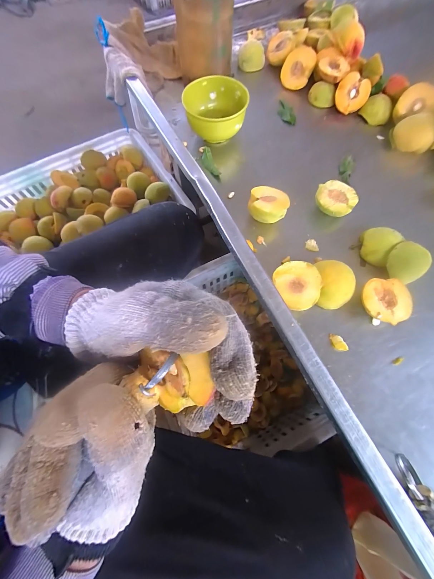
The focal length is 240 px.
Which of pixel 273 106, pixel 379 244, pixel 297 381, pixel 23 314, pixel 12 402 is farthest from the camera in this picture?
pixel 297 381

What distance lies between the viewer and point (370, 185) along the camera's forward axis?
40.1 cm

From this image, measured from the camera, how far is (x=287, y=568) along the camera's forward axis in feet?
0.62

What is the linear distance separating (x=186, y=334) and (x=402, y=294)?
31.0cm

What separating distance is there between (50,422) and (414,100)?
2.200 feet

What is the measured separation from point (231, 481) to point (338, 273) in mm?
265

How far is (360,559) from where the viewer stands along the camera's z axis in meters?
0.33

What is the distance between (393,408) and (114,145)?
31.08 inches

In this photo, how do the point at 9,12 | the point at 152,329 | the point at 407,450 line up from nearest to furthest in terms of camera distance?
the point at 152,329 < the point at 407,450 < the point at 9,12

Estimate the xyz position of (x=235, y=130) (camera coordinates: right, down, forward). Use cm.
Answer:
(3.3, -27.6, 41.2)

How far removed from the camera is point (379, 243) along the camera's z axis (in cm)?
33.5

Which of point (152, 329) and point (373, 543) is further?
point (373, 543)

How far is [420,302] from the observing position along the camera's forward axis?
0.33 metres

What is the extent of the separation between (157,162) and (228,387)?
2.049 ft

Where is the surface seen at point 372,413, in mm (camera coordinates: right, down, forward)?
(184, 146, 280)

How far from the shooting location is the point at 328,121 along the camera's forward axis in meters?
0.46

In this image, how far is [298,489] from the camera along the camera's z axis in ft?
0.73

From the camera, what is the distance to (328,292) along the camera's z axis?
1.014ft

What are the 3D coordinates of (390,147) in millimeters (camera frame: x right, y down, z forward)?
(321, -262, 440)

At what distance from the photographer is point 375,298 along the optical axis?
0.30 m

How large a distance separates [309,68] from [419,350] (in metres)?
0.54

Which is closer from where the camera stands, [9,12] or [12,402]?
[12,402]

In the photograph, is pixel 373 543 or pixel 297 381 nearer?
pixel 373 543
